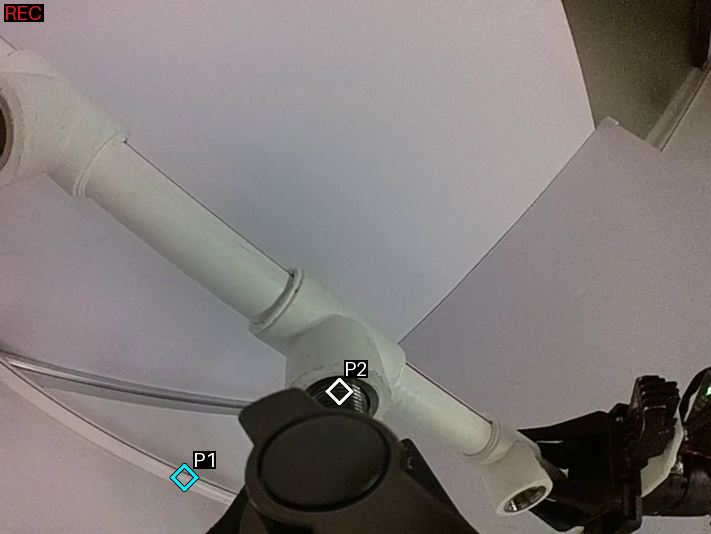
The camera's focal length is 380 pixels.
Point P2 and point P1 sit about 452 mm from each other.
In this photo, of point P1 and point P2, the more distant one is point P1.
